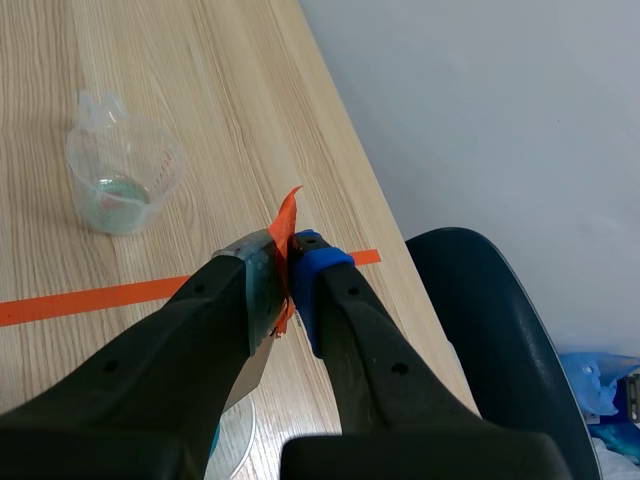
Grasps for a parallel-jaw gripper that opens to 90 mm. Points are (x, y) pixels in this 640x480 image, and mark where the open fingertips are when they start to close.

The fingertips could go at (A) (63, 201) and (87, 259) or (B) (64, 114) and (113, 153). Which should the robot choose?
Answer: B

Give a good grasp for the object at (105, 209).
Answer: [[60, 117], [105, 165]]

